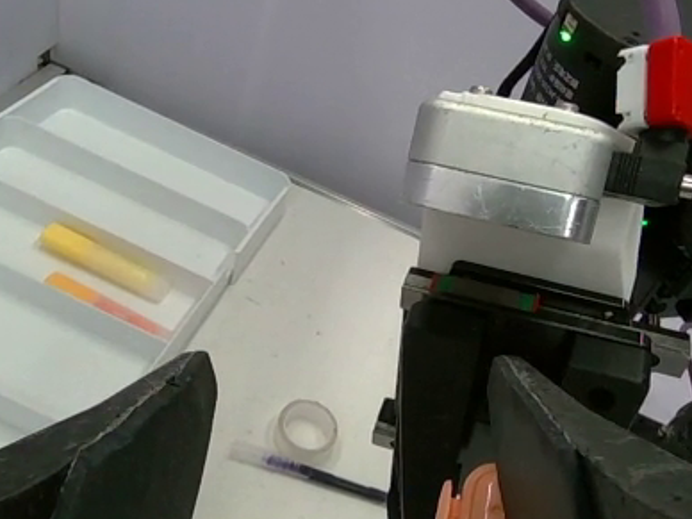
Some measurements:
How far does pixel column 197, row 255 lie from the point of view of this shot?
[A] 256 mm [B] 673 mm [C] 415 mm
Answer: B
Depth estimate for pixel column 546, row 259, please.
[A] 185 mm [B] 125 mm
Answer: A
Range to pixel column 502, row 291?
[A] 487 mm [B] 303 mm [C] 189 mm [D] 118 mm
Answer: C
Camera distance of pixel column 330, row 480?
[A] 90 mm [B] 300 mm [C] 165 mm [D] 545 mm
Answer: D
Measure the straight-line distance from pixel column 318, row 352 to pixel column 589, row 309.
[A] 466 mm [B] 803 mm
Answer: A
